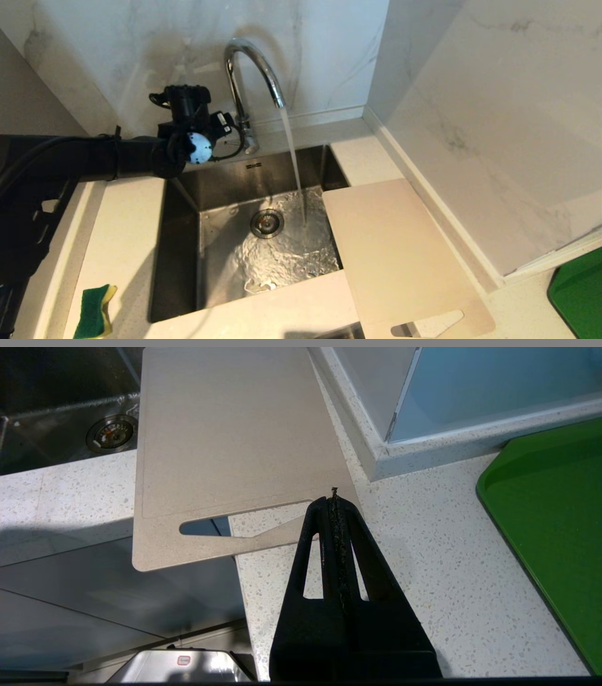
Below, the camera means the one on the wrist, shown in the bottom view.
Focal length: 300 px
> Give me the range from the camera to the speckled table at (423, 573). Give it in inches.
11.9
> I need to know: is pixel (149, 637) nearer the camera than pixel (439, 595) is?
no
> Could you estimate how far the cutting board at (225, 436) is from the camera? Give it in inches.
14.9
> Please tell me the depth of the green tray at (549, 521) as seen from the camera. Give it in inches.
13.0
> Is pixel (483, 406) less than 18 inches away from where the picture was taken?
yes
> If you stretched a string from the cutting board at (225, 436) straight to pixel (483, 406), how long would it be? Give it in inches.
11.4
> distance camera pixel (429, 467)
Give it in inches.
14.2
